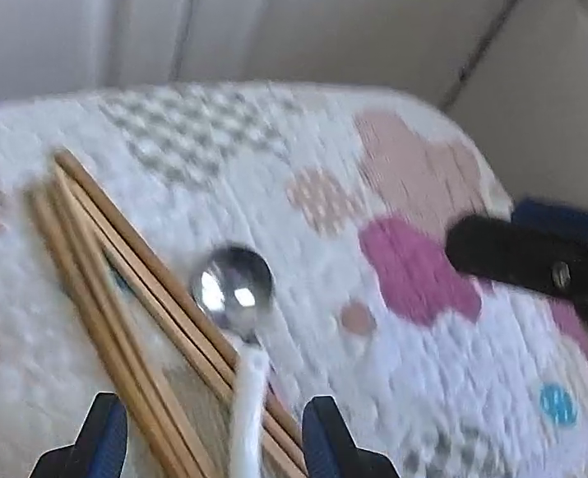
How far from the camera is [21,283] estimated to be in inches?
8.31

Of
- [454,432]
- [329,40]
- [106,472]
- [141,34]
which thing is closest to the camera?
[106,472]

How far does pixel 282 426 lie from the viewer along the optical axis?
0.698ft

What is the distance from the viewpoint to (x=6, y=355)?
189 mm

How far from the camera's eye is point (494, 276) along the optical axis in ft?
0.447

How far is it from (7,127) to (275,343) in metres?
0.198

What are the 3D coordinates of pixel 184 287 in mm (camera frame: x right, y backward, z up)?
(-53, -241, -23)

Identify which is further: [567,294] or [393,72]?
[393,72]

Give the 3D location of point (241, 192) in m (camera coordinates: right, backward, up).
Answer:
(-0.030, -0.288, 0.026)

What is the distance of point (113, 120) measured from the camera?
0.287 m

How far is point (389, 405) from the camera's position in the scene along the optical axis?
0.240m

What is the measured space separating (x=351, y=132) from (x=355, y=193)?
58mm

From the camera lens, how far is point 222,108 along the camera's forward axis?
1.059ft

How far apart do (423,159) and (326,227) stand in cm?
11.9

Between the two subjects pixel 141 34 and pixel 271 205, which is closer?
pixel 271 205

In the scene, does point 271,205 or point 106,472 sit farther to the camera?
point 271,205

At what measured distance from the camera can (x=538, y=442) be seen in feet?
0.846

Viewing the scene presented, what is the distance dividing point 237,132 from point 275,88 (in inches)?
2.45

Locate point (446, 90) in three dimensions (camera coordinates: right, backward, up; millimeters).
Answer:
(238, -730, 228)

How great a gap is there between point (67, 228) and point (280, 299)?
0.113 metres

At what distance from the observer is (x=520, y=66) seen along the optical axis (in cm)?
62.6

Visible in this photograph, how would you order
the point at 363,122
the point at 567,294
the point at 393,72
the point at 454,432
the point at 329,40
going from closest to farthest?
the point at 567,294 → the point at 454,432 → the point at 363,122 → the point at 329,40 → the point at 393,72

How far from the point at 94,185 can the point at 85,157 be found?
0.027 metres
